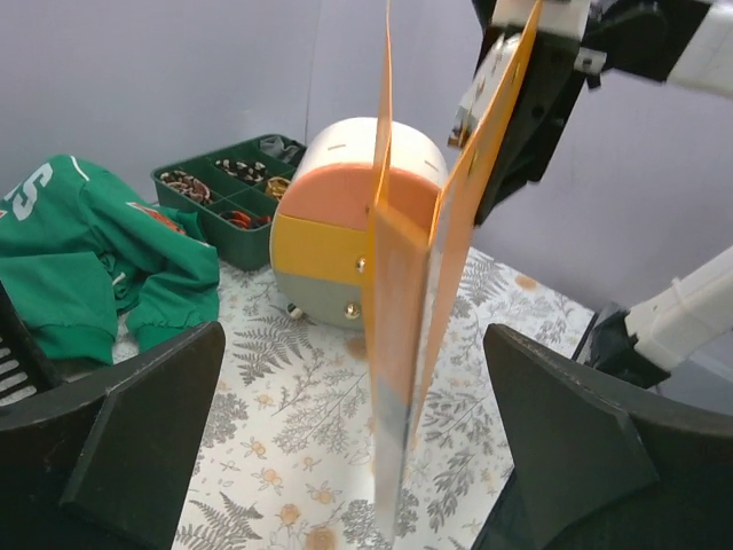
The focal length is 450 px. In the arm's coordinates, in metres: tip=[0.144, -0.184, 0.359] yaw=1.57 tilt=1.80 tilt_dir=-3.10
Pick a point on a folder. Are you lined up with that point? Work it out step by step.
Folder: pixel (416, 260)
Spot straight below the gripper: below the picture
Offset right in the picture ≈ 0.013 m
Offset up in the picture ≈ -0.003 m
Picture right, in the arm's axes = (cos(yaw), sin(yaw)) = (cos(1.57), sin(1.57)) = (0.001, 1.000)
Picture up, in the arm's axes = (-sin(yaw), cos(yaw)) = (-1.000, 0.001)
Move = offset right × picture right + offset up × picture up = 0.013 × (0.001, 1.000) + (-0.003) × (-1.000, 0.001) = (0.003, 0.013) m
Goal = tip + move = (0.144, -0.184) + (0.003, 0.013) = (0.147, -0.171) m
Length of the move = √(0.003² + 0.013²) = 0.013 m
Lined up (within 0.02 m)? 0.013 < 0.02, so yes
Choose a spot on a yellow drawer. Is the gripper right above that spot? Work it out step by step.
Yellow drawer: pixel (309, 249)
Spot straight below the gripper: below the picture
Offset right in the picture ≈ -0.021 m
Offset up in the picture ≈ 0.337 m
Picture right, in the arm's axes = (cos(yaw), sin(yaw)) = (cos(1.57), sin(1.57)) = (0.001, 1.000)
Picture up, in the arm's axes = (-sin(yaw), cos(yaw)) = (-1.000, 0.001)
Move = offset right × picture right + offset up × picture up = -0.021 × (0.001, 1.000) + 0.337 × (-1.000, 0.001) = (-0.337, -0.021) m
Goal = tip + move = (0.144, -0.184) + (-0.337, -0.021) = (-0.193, -0.205) m
Length of the move = √((-0.337)² + (-0.021)²) = 0.338 m
Lined up (within 0.02 m)? 0.338 ≥ 0.02, so no
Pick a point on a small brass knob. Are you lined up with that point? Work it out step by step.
Small brass knob: pixel (352, 312)
Spot straight below the gripper: below the picture
Offset right in the picture ≈ 0.044 m
Offset up in the picture ≈ 0.331 m
Picture right, in the arm's axes = (cos(yaw), sin(yaw)) = (cos(1.57), sin(1.57)) = (0.001, 1.000)
Picture up, in the arm's axes = (-sin(yaw), cos(yaw)) = (-1.000, 0.001)
Move = offset right × picture right + offset up × picture up = 0.044 × (0.001, 1.000) + 0.331 × (-1.000, 0.001) = (-0.331, 0.044) m
Goal = tip + move = (0.144, -0.184) + (-0.331, 0.044) = (-0.187, -0.140) m
Length of the move = √((-0.331)² + 0.044²) = 0.334 m
Lined up (within 0.02 m)? 0.334 ≥ 0.02, so no
